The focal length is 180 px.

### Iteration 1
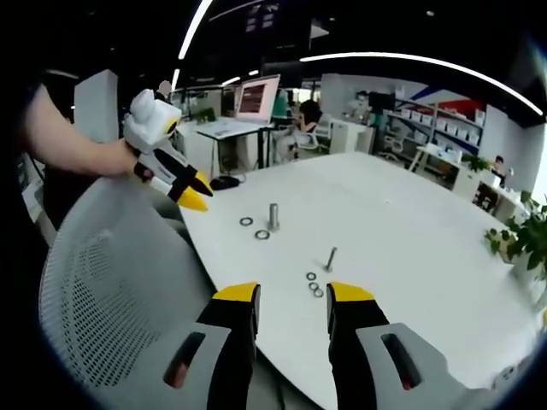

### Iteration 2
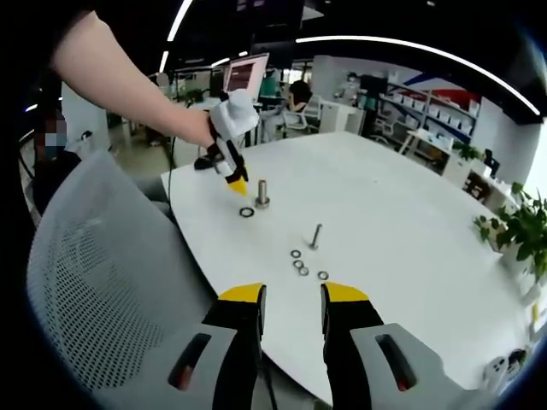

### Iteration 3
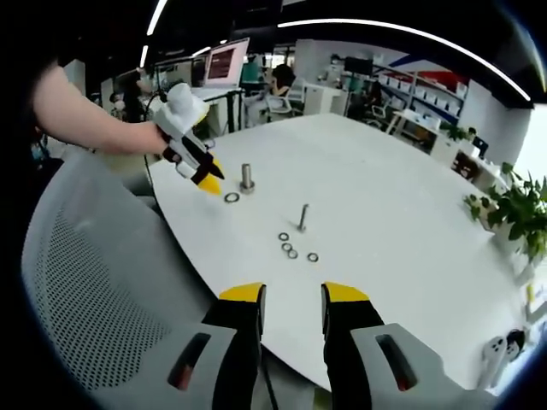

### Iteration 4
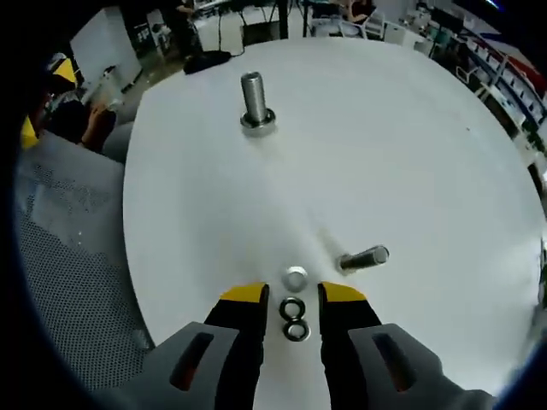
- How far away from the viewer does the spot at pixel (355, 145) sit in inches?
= 6.6
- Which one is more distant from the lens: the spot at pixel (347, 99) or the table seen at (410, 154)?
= spot at pixel (347, 99)
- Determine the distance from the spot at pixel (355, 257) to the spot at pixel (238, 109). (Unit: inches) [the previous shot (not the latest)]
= 86.3
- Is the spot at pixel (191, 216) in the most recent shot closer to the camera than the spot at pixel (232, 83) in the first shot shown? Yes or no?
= yes
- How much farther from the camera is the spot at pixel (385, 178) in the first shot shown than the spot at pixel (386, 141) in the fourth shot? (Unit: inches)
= 23.8
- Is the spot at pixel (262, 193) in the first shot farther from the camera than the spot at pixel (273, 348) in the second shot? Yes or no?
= yes
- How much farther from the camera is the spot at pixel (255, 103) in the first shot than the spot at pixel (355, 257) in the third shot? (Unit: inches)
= 19.2
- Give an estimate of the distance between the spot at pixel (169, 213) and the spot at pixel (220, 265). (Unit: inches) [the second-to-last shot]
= 7.2
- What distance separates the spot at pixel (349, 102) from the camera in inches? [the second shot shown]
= 149.1
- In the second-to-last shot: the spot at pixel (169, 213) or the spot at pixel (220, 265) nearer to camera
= spot at pixel (220, 265)
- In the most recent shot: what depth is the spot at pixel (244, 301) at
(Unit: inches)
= 3.1
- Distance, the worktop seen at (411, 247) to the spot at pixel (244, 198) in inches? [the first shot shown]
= 19.6
